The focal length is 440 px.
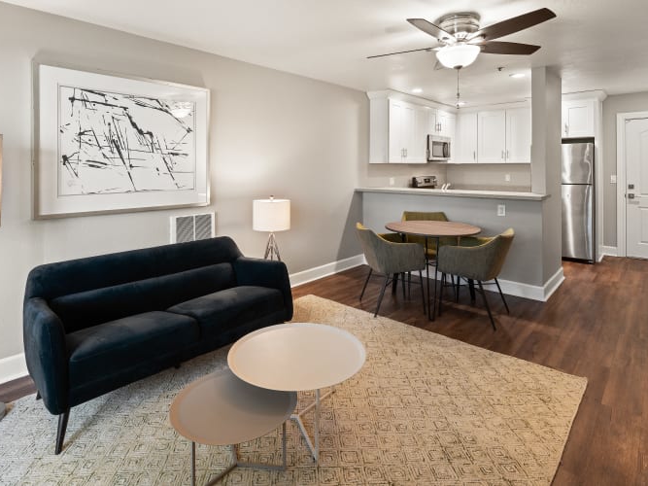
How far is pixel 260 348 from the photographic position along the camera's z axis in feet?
7.14

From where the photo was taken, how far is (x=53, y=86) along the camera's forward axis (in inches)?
112

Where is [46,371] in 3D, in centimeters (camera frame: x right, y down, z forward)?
(-132, 61, 205)

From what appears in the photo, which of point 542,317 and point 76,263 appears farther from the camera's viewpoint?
point 542,317

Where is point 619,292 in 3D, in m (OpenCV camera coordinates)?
(3.14, 0.52, 4.69)

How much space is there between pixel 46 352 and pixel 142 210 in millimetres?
1607

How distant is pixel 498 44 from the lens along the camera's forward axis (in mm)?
2936

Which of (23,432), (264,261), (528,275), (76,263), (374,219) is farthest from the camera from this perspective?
(374,219)

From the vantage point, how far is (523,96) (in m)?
6.06

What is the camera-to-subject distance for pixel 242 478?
186 cm

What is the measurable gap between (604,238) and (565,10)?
4577 millimetres

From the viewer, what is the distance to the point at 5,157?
2.71 m

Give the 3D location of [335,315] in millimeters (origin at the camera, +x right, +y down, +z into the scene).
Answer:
(103, 660, 3972)

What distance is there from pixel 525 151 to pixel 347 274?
3453 mm

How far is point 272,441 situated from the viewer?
6.94ft

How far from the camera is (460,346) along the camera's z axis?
10.8ft

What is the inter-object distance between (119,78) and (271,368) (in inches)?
98.3

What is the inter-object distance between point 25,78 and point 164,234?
1441 mm

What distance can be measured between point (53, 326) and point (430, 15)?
2.91 meters

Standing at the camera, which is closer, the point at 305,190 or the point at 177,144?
the point at 177,144

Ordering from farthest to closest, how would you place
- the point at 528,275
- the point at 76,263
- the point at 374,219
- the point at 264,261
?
the point at 374,219 → the point at 528,275 → the point at 264,261 → the point at 76,263

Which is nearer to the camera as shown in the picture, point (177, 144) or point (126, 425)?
point (126, 425)

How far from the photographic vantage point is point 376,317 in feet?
12.9
